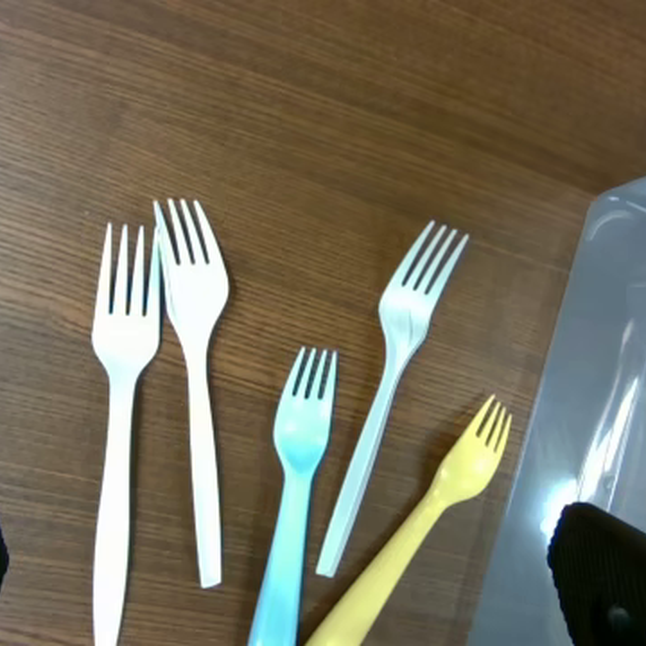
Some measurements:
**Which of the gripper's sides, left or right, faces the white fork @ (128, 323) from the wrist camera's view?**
Left

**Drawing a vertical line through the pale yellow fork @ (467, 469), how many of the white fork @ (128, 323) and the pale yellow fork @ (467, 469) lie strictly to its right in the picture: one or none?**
None

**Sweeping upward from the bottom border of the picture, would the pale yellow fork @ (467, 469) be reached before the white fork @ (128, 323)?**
Yes

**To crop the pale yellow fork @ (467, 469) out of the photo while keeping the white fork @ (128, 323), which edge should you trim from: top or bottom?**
Bottom

